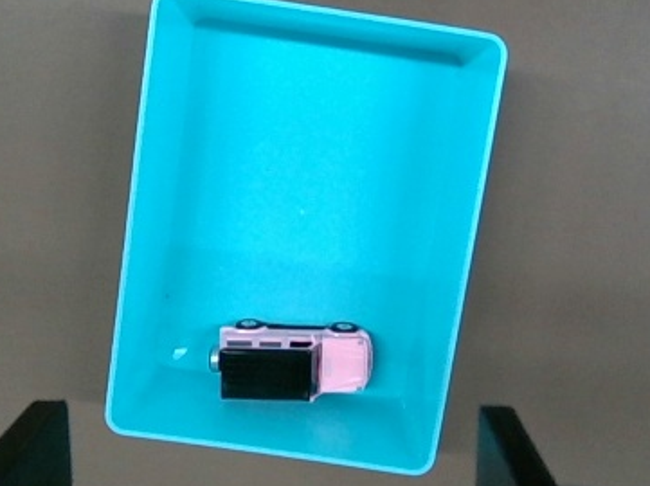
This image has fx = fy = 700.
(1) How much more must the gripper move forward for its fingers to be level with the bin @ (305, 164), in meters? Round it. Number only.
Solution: 0.42
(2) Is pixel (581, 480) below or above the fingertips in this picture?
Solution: below
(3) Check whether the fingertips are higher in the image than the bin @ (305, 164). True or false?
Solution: false
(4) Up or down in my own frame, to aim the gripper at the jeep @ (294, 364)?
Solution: down
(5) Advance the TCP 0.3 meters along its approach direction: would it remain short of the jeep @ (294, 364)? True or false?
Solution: true
